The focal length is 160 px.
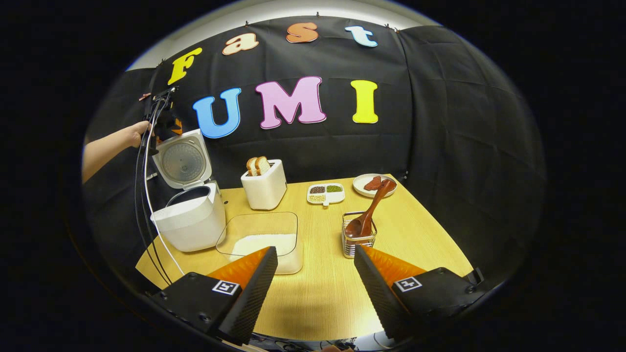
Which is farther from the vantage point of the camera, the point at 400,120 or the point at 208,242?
the point at 400,120

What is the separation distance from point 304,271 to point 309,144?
2.263 ft

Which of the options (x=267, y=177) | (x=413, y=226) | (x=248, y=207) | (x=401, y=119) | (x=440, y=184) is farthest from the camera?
(x=401, y=119)

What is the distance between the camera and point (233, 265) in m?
0.093

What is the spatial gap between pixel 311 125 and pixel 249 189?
19.23 inches

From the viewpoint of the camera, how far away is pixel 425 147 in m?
0.786

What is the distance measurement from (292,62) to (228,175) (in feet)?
2.669

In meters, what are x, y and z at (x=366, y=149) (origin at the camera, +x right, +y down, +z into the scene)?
(0.306, -0.204, 0.874)

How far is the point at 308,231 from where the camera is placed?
46.6 cm

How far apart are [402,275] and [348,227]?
0.303 metres

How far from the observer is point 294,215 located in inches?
16.31

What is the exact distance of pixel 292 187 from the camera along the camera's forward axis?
760mm

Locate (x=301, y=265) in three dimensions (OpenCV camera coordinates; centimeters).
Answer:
(-2.9, 23.2, 32.7)

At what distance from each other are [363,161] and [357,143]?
13.1 centimetres

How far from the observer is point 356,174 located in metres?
0.932

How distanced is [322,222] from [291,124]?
0.575m

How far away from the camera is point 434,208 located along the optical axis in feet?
2.543

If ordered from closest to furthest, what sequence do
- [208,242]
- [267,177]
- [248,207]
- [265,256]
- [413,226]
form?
1. [265,256]
2. [208,242]
3. [413,226]
4. [267,177]
5. [248,207]

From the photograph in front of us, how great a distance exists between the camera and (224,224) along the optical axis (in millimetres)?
455

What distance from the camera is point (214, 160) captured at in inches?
30.50

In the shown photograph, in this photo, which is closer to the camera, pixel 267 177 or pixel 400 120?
pixel 267 177

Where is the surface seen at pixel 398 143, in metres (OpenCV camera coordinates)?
(0.543, -0.269, 0.877)
